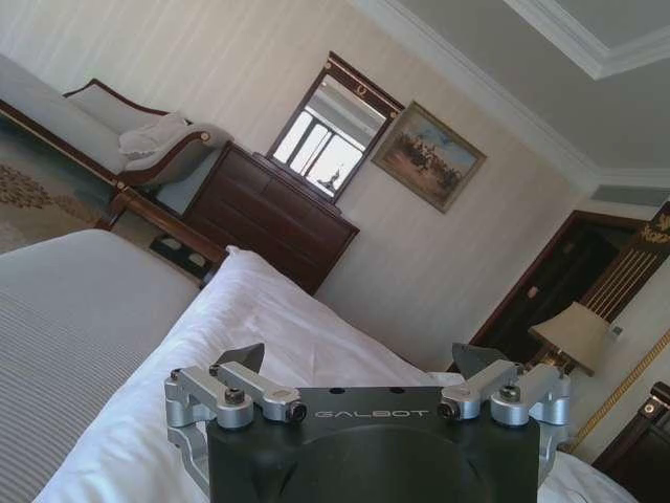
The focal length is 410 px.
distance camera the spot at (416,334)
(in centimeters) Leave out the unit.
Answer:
385.2
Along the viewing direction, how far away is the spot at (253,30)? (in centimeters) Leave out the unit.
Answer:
323.8
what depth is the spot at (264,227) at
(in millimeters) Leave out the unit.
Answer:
3084
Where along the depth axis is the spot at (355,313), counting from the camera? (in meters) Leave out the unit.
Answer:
3.770
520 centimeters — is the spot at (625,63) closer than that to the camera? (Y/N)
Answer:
Y
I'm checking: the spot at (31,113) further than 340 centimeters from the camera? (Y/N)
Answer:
N
